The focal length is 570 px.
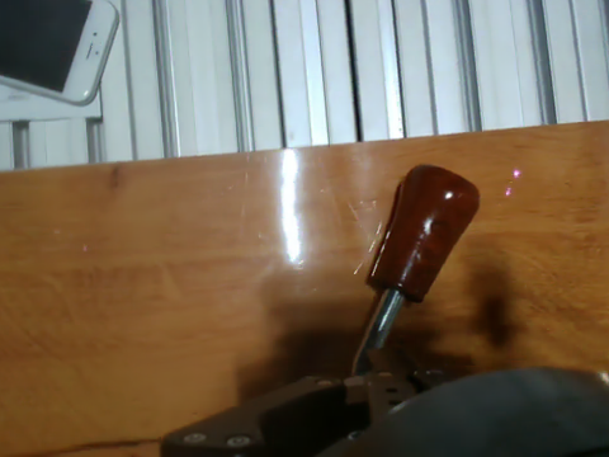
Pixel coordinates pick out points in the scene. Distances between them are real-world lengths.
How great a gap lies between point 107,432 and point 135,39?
23.5cm

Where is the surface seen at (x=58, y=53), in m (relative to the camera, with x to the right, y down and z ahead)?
(-0.147, -0.104, 0.341)

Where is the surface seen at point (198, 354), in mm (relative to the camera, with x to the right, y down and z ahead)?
(-62, 74, 336)

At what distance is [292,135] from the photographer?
0.348 meters

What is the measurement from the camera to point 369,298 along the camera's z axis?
0.340m

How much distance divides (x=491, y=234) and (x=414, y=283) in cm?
7.4

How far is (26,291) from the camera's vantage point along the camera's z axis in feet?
1.104

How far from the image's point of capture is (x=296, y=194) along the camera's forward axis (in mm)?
343

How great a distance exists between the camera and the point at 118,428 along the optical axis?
0.333 meters

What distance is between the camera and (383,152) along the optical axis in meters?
0.346

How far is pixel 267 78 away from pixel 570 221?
0.201 meters

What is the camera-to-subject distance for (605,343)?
341 millimetres

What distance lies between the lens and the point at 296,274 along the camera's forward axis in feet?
1.116

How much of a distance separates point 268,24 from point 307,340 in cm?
19.3

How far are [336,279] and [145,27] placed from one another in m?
0.193

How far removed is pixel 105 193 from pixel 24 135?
0.062 metres

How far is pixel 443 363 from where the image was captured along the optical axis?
33.8 centimetres

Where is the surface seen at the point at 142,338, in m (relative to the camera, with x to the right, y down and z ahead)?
(-0.095, 0.065, 0.336)
